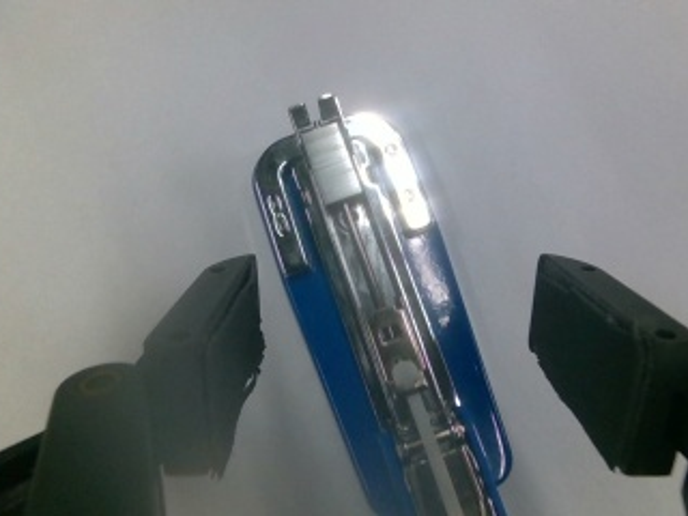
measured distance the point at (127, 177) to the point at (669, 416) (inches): 7.2
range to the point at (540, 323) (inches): 3.9
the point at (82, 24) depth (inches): 7.8
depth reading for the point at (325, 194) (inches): 5.6
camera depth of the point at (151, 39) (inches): 7.7
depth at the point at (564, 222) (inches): 6.6
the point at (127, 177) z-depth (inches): 7.2
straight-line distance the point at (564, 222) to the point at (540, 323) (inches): 3.2
